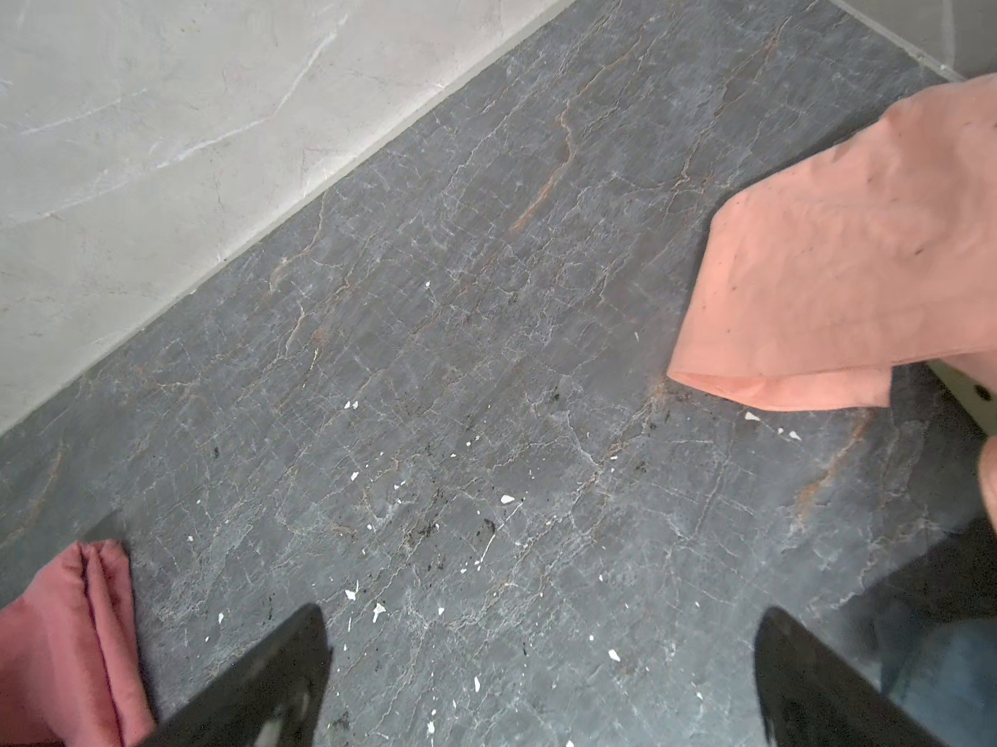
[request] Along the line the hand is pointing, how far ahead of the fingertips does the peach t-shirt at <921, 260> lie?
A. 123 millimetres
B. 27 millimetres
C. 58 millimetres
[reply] A.
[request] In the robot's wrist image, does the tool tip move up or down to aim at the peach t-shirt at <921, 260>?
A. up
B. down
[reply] A.
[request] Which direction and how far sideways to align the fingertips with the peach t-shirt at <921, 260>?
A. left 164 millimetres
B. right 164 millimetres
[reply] B.
